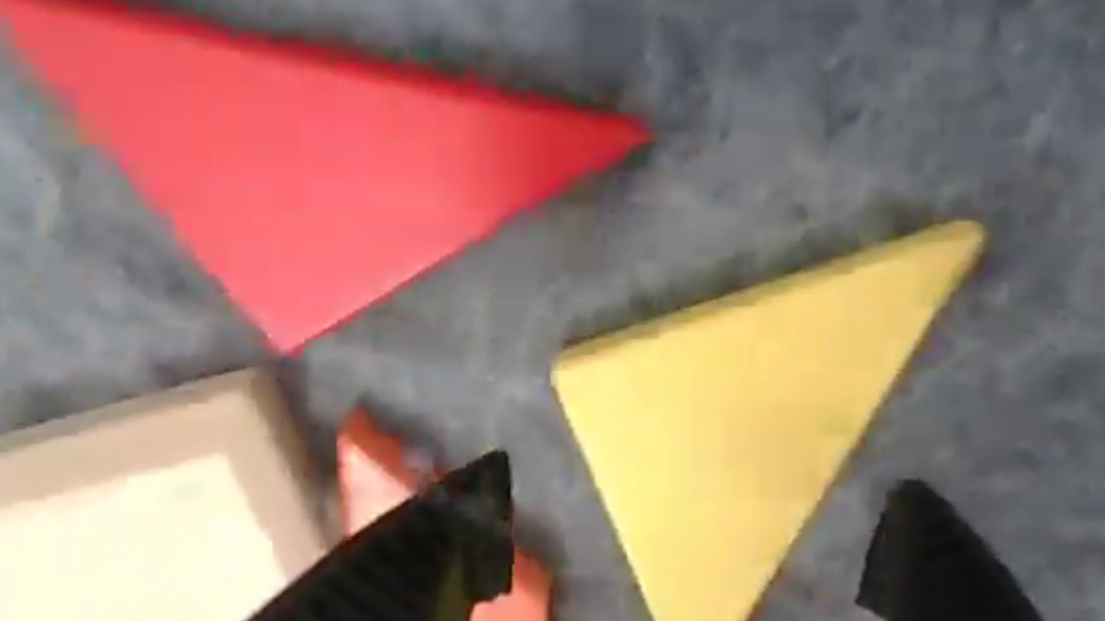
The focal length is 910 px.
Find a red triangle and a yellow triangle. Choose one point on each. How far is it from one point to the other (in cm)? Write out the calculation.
Red triangle: pixel (301, 158), depth ≈ 13.4 cm
Yellow triangle: pixel (755, 410), depth ≈ 14.7 cm
Difference across the image ≈ 7.9 cm
Depth difference = 14.7 - 13.4 = 1.3 cm
Total distance = √(difference across the image² + depth difference²) = √(7.9² + 1.3²) = 8.0 cm
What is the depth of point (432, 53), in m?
0.135
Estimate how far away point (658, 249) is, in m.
0.146
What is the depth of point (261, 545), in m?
0.172
